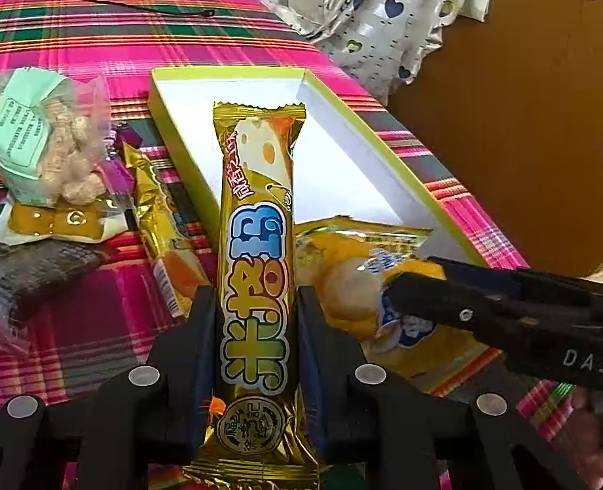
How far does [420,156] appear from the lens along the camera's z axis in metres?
0.384

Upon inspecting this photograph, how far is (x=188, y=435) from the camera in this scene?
0.221 ft

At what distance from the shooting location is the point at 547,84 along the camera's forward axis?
0.752m

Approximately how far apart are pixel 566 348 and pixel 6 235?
0.240m

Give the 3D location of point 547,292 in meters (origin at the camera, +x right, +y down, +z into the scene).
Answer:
(0.134, 0.029, 0.189)

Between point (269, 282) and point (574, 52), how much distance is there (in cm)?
94.0

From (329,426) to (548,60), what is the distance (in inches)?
38.57

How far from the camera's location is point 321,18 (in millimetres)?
759

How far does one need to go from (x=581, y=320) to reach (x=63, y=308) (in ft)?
0.749

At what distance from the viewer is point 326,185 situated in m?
0.296

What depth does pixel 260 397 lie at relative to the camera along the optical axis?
9.9 cm

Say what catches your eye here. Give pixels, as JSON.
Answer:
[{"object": "wooden cabinet", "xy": [601, 18]}]

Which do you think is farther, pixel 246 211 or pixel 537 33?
pixel 537 33

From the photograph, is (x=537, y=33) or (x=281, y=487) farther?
(x=537, y=33)

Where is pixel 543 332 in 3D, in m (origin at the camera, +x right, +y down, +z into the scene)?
(0.080, 0.031, 0.114)

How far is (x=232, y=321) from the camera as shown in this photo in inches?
4.14

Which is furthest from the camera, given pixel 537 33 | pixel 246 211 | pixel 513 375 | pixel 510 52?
pixel 510 52

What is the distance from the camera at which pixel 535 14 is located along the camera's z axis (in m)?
0.715
